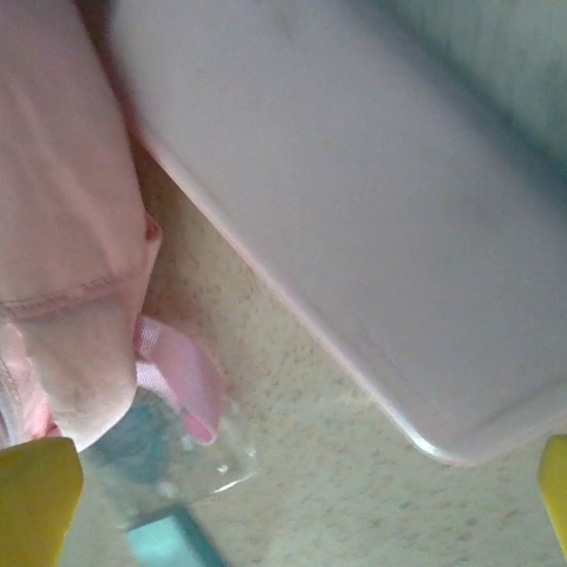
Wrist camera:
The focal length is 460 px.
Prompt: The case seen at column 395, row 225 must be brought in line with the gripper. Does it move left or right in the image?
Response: left

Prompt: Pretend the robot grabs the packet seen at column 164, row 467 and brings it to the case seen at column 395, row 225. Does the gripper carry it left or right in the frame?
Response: right

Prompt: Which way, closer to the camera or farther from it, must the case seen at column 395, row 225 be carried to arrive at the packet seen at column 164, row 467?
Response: farther

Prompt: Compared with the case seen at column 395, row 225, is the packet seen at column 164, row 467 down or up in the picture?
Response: down

